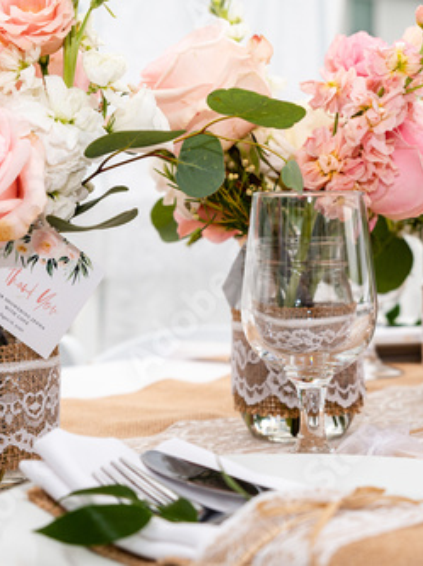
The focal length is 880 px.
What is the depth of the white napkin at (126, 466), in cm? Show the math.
Opposite edges: (20, 464), (289, 484)
Actual size across the line of sight ≈ 16.2 cm
Size in pixels = √((289 − 20)² + (484 − 464)²) = 270 px
Distance = focal length × actual size / size in pixels = 880 × 16.2 / 270 = 52.8 cm
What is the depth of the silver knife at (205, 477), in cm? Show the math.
Opposite edges: (141, 458), (255, 495)
Actual size across the line of sight ≈ 7.4 cm
Size in pixels = √((255 − 141)² + (495 − 458)²) = 120 px
Distance = focal length × actual size / size in pixels = 880 × 7.4 / 120 = 54.3 cm
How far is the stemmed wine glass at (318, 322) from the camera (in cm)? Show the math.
Opposite edges: (305, 191), (305, 453)
Actual size across the line of sight ≈ 20.0 cm
Size in pixels = 453 − 191 = 262 px
Distance = focal length × actual size / size in pixels = 880 × 20.0 / 262 = 67.2 cm
